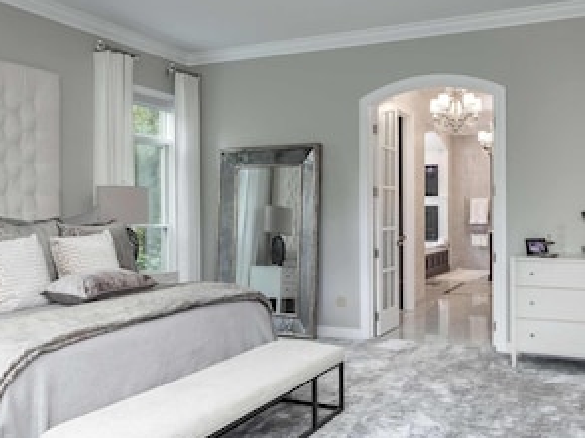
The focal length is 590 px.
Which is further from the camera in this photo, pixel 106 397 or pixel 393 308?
pixel 393 308

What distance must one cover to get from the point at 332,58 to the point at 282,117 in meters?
0.75

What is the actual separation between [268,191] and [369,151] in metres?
1.08

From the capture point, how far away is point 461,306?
718 cm

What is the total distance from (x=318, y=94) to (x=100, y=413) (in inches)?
154

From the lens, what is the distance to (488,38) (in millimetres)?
4823

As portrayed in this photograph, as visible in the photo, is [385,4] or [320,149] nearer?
[385,4]

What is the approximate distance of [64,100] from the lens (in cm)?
477

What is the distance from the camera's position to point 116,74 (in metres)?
5.14

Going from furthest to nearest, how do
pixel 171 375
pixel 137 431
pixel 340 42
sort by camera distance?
pixel 340 42, pixel 171 375, pixel 137 431

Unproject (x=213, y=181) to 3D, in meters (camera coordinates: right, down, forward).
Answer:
(-0.80, -0.40, 6.18)

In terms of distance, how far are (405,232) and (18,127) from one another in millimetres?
4351

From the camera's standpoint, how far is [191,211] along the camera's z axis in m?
6.00

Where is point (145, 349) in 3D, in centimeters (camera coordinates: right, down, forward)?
(-65, 59, 273)

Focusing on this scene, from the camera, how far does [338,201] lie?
5.57 m

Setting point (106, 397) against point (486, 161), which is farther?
point (486, 161)

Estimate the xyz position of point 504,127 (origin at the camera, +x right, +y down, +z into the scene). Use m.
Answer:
(1.78, -0.76, 4.79)

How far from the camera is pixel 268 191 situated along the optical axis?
5.81m

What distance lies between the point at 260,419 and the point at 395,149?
11.9 ft

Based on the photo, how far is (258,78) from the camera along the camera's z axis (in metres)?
5.88

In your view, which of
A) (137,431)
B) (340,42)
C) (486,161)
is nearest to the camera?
(137,431)

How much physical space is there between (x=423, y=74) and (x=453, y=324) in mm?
2633

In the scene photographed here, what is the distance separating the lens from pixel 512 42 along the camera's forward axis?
15.5 feet
